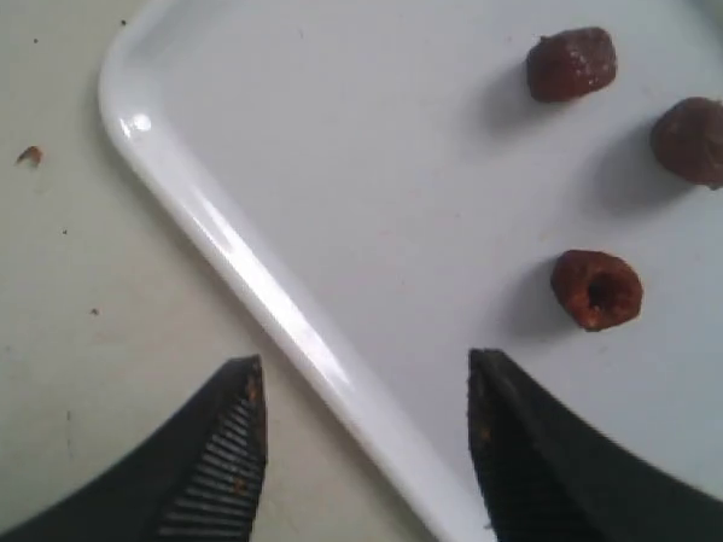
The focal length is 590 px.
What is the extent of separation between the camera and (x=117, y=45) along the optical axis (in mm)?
202

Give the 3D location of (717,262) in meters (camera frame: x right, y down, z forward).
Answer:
(0.115, -0.003, 0.195)

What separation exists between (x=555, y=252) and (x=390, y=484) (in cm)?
11.2

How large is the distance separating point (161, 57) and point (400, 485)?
0.18 m

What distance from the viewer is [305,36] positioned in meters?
0.20

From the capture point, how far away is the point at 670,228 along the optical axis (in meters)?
0.20

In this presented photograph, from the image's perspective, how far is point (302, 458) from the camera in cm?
24.6

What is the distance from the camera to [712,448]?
0.698 feet

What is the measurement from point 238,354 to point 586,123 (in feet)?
0.50

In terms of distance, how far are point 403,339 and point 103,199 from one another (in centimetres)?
12.8

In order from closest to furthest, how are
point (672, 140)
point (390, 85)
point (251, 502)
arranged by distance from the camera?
1. point (251, 502)
2. point (672, 140)
3. point (390, 85)

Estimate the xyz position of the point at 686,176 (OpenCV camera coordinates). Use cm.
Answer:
(9.3, -2.7, 17.1)

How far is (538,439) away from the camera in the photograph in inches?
3.28

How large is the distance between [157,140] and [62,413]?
131 millimetres

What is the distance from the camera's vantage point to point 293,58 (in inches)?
7.99

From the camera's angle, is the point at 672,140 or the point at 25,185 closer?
the point at 672,140

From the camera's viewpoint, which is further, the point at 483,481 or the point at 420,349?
the point at 420,349

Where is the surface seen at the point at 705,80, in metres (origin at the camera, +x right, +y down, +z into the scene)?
(0.105, -0.058, 0.182)

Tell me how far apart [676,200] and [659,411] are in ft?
0.24

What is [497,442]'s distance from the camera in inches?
3.96

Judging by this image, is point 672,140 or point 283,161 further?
point 283,161

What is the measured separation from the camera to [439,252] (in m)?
0.21

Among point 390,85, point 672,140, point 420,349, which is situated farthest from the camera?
point 420,349
